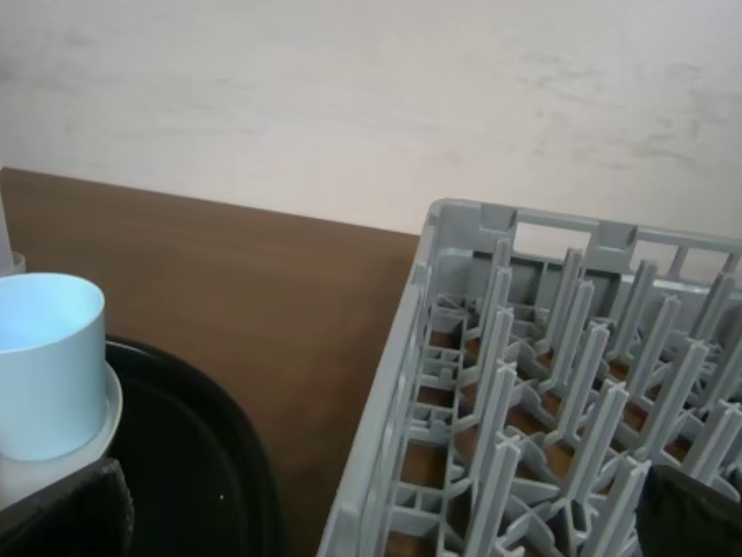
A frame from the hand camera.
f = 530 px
Q: Taking rightward in the camera view as positive, is the sideways position of the blue cup minus that of the gripper positive or negative?
A: negative
Q: When packing items in order from the camera's right side to its left side, would the gripper be packed after the blue cup?
A: no
